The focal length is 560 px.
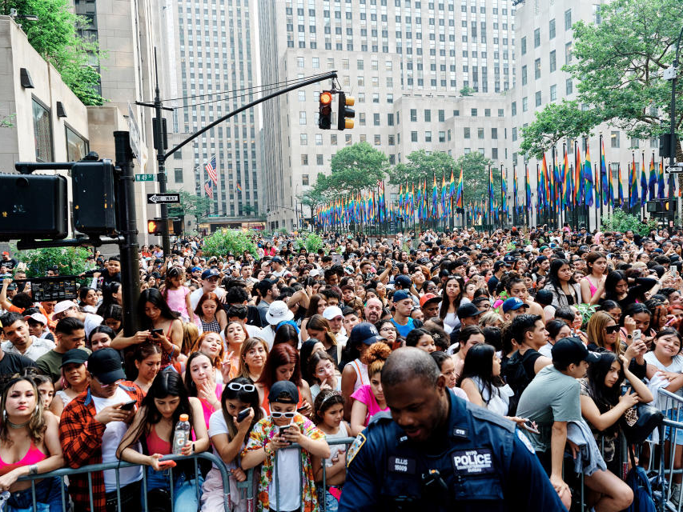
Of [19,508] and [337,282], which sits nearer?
[19,508]

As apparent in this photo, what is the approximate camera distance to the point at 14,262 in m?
16.0

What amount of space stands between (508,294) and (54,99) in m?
20.5

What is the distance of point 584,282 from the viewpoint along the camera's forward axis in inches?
378

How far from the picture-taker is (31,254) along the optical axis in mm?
13071

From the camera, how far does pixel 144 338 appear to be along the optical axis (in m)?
4.74

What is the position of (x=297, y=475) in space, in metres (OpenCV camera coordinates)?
(-0.32, 1.62, 4.13)

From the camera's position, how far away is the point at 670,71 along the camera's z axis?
20202mm

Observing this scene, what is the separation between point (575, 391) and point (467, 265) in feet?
30.5

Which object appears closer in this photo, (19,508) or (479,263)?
(19,508)

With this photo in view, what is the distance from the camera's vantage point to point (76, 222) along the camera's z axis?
4.11 metres

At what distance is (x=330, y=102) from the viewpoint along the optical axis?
11.8 meters

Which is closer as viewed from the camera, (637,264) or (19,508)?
(19,508)

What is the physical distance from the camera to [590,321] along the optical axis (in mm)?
6307

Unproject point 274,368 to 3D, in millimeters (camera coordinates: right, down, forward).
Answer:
(-614, 1027, 5125)

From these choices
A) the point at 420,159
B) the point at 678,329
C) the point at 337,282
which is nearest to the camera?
the point at 678,329

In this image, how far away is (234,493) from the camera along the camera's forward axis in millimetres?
4139

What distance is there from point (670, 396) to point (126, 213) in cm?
514

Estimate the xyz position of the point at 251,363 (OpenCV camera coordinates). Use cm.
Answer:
(-86, 103, 536)

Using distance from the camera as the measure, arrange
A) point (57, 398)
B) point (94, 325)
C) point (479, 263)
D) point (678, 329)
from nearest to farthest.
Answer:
point (57, 398) → point (678, 329) → point (94, 325) → point (479, 263)

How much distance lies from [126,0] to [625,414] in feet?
136

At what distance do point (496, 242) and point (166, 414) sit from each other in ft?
82.0

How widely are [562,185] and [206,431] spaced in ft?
109
